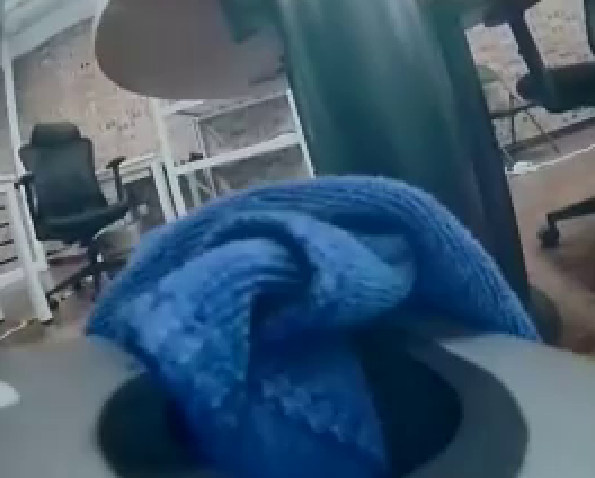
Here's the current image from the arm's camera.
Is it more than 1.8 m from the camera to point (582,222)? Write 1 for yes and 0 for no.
0
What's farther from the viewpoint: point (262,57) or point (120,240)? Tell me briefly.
Point (120,240), it's more distant.
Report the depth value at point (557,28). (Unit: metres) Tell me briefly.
The depth is 2.09 m.
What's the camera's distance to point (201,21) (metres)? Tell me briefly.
Depth: 0.42 m.
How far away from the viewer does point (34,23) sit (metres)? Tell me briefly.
The depth is 2.72 m.
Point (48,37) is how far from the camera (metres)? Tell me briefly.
Estimated at 2.75 m.
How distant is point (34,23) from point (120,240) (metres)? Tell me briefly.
About 2.74 m, straight-line.
